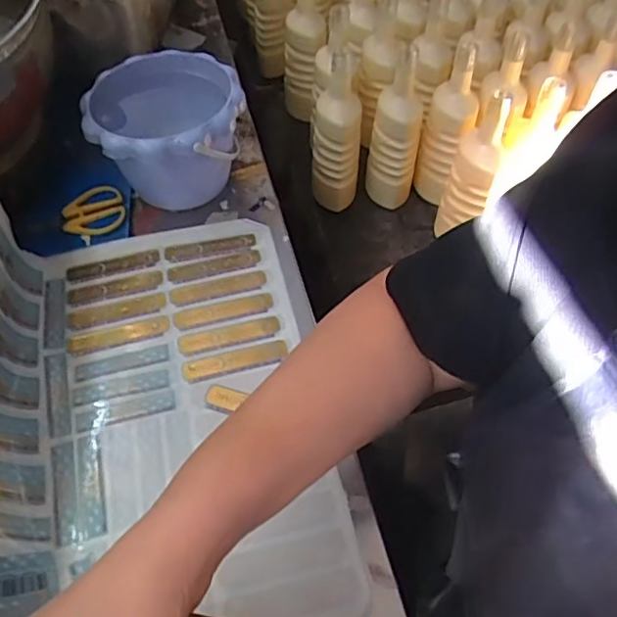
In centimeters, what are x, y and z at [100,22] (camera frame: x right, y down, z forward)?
(-23.9, -32.8, 67.7)

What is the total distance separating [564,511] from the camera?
271 millimetres

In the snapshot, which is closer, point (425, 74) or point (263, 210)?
point (263, 210)

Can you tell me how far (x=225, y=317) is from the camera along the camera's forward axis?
554mm

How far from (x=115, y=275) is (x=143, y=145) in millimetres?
135

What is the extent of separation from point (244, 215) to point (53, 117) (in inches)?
11.03

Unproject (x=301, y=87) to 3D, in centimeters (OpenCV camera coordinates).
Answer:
(-1.3, -40.2, 107.5)

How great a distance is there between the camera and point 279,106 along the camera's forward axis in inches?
44.75

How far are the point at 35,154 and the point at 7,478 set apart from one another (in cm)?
37.9

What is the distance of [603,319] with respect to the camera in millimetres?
261

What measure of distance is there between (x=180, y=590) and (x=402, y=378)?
175mm

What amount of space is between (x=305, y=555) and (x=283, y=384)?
0.159 m

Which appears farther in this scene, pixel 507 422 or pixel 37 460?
pixel 37 460

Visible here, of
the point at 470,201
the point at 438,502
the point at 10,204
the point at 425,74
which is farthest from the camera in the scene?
the point at 425,74

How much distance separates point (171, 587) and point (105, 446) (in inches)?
9.57

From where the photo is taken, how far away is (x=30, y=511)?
1.462 ft

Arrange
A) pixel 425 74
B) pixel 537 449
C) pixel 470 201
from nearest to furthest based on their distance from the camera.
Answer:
1. pixel 537 449
2. pixel 470 201
3. pixel 425 74

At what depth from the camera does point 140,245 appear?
1.988ft

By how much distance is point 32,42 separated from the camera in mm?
505

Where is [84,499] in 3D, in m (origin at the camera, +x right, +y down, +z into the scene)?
(-0.173, 0.148, 0.458)

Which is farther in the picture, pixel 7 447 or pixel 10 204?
pixel 10 204

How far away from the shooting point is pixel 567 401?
277mm

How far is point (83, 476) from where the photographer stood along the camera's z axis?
18.46 inches
